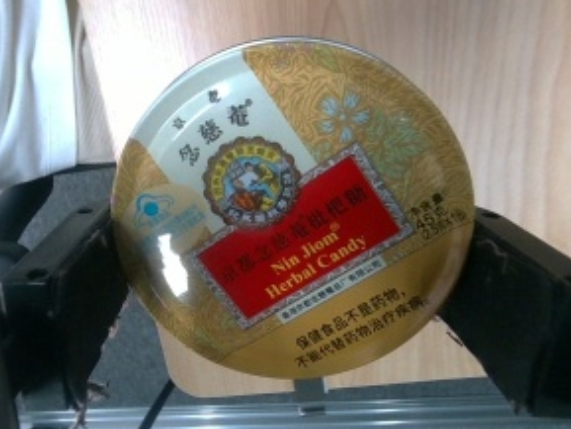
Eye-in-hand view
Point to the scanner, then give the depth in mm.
not found
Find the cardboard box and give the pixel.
cardboard box not found
camera to the spot at (168, 72) distance pls
~220mm
If you stretched a string from the spot at (265, 339) straight to the spot at (244, 204), how long would it be?
~28mm
